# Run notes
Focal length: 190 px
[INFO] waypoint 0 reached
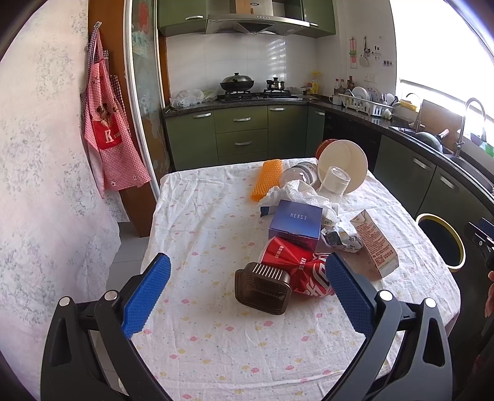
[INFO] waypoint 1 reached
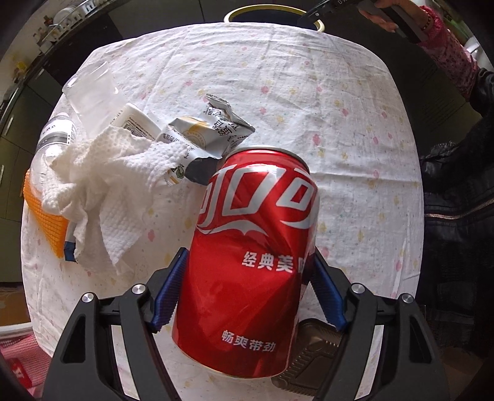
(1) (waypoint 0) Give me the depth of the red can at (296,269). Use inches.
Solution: About 8.1in.
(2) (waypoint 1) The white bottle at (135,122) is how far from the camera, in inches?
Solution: About 4.6in.
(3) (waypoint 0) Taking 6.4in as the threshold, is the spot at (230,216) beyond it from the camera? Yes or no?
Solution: Yes.
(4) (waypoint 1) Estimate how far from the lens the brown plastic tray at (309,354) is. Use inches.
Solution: About 3.5in.
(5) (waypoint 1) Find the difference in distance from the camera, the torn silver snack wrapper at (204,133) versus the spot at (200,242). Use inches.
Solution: About 1.4in.
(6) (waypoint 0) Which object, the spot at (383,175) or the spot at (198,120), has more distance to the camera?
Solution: The spot at (198,120).
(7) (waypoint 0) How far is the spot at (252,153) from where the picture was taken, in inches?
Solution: About 62.5in.
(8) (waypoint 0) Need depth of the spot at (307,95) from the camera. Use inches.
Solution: About 63.7in.
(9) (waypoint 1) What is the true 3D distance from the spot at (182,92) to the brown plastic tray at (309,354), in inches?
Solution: About 10.1in.
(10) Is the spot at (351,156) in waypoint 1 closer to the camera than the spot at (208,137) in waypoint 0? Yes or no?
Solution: Yes.
